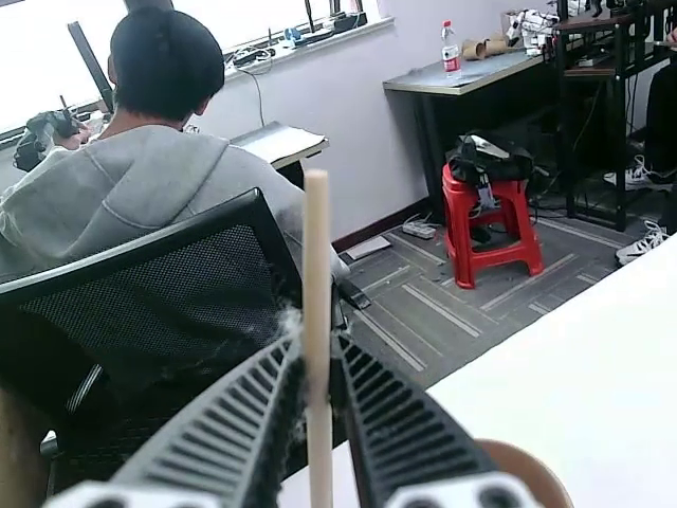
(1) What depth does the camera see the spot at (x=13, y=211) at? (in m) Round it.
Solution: 0.75 metres.
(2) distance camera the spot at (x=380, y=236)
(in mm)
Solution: 2575 millimetres.
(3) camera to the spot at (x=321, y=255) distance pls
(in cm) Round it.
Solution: 13 centimetres.
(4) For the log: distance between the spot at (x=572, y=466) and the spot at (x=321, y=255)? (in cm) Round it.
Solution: 38 centimetres.
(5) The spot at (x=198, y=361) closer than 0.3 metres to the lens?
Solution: Nope.
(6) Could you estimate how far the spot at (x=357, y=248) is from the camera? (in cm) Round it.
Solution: 255 centimetres.
